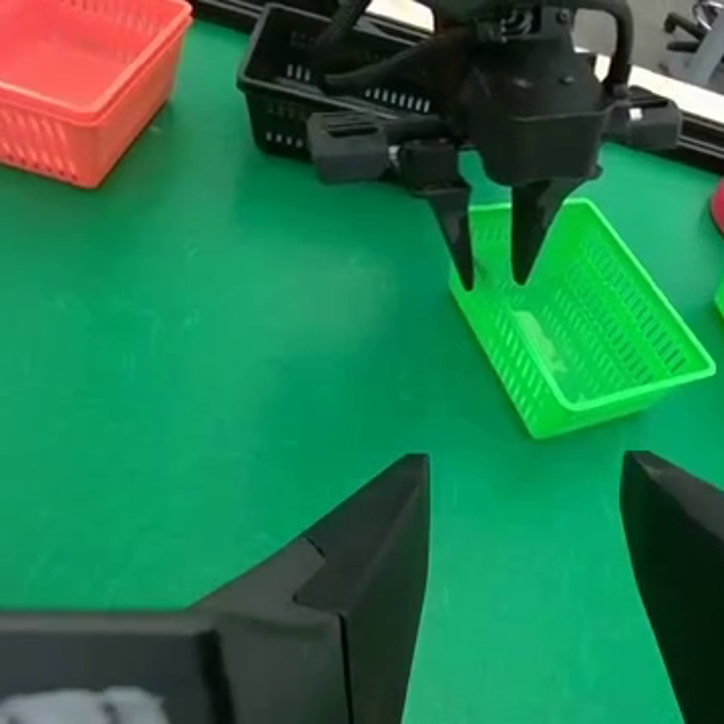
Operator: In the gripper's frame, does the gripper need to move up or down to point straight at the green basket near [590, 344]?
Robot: To aim directly at the green basket near [590, 344], the end effector must shift, in its own frame, down.
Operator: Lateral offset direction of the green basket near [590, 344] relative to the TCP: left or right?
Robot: My answer: right.
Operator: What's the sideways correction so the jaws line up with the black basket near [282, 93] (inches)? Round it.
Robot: Roughly 5 in to the left for the black basket near [282, 93].
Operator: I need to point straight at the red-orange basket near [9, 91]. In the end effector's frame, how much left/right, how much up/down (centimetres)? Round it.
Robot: To line the gripper up with the red-orange basket near [9, 91] in its own frame, it should move 24 cm to the left and 7 cm up.
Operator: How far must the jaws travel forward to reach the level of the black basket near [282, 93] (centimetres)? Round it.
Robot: Roughly 35 cm ahead of the tips.
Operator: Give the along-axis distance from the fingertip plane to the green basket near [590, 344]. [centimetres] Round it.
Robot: About 30 cm, forward only.
